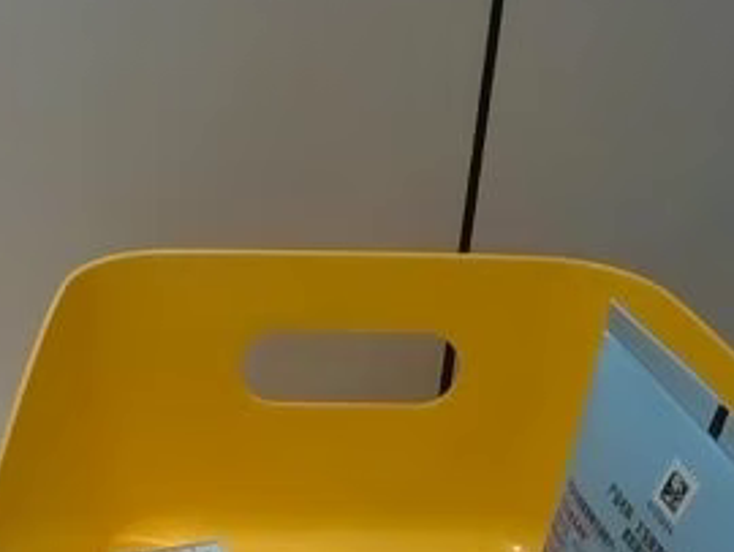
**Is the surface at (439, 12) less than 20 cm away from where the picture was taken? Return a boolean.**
False

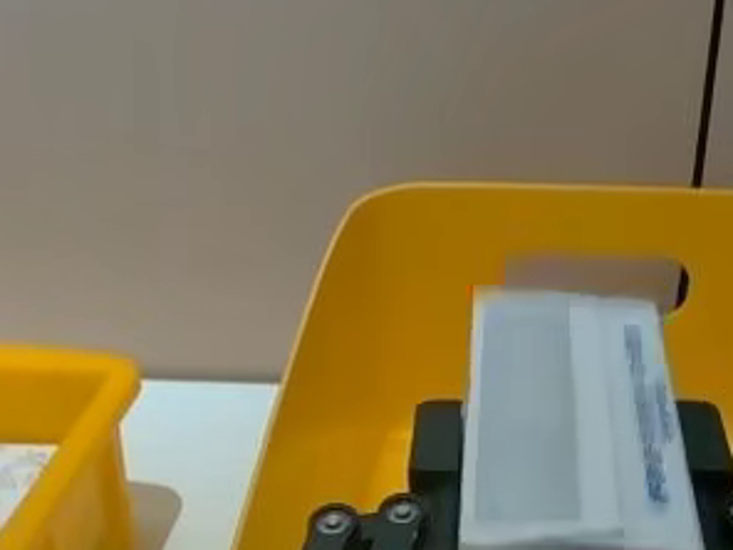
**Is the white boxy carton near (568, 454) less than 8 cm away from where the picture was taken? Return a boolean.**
False

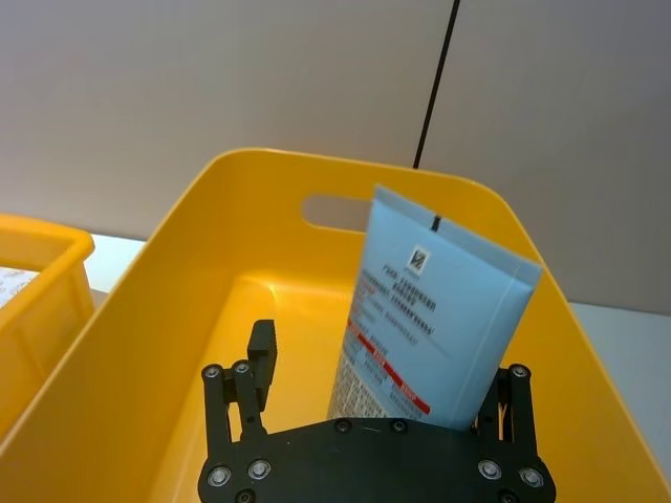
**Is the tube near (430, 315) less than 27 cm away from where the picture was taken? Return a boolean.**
True

